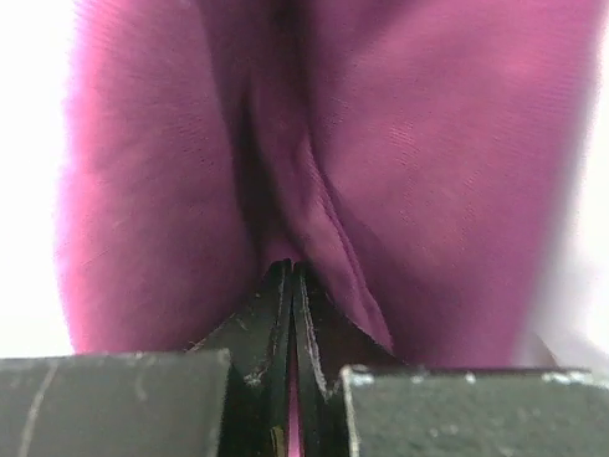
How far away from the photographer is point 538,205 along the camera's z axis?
84 mm

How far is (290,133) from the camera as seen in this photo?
0.359 feet

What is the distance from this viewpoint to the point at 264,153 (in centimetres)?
11.1

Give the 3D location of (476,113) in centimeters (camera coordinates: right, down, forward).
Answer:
(3.0, -2.0, 8.5)

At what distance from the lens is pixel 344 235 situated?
112 mm

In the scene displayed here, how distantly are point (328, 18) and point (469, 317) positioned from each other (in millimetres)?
68

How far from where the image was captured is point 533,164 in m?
0.082

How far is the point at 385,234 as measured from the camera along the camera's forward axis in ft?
0.346

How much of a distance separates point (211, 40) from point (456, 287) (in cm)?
7.0

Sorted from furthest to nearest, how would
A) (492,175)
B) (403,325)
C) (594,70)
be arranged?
(403,325)
(492,175)
(594,70)

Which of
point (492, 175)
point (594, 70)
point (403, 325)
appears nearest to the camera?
point (594, 70)

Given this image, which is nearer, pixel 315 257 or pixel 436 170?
pixel 436 170

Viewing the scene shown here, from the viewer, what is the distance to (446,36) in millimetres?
81

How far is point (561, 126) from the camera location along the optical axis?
0.075m

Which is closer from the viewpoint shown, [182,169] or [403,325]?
[182,169]

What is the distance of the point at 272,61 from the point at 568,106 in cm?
5.8

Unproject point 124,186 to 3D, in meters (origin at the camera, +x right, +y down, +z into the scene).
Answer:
(-0.033, -0.008, 0.088)

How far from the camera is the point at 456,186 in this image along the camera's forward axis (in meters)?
0.093

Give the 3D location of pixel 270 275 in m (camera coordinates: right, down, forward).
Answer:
(-0.009, 0.012, 0.128)

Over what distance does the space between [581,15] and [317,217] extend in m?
0.064

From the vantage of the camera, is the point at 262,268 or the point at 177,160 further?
the point at 262,268

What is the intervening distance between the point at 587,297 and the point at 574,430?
0.060m
